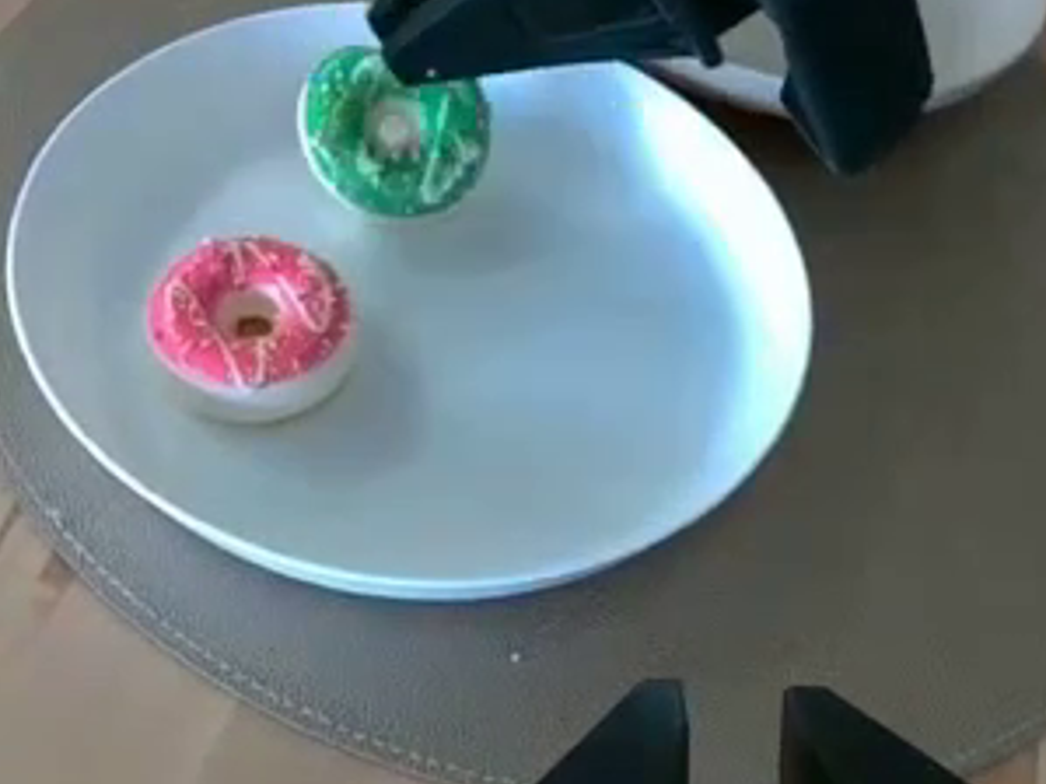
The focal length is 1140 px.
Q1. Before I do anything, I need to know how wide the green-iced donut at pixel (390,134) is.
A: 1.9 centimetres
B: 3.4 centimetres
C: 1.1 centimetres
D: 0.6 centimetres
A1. B: 3.4 centimetres

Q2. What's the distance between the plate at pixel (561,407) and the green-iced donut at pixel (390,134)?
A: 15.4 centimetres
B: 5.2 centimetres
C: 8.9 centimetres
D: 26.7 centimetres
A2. C: 8.9 centimetres

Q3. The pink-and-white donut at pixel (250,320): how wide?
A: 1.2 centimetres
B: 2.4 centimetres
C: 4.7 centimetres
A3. C: 4.7 centimetres

